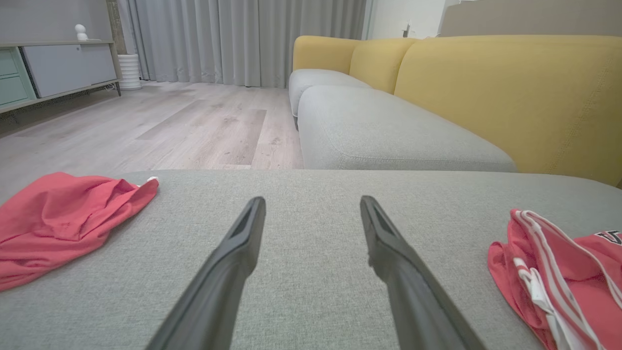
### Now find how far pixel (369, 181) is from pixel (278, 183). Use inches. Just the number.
5.7

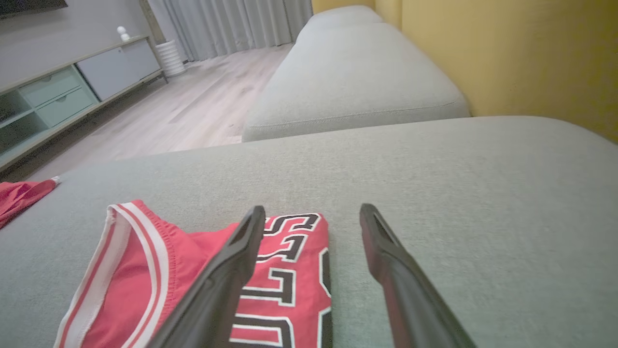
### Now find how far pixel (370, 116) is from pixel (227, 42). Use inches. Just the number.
143.1

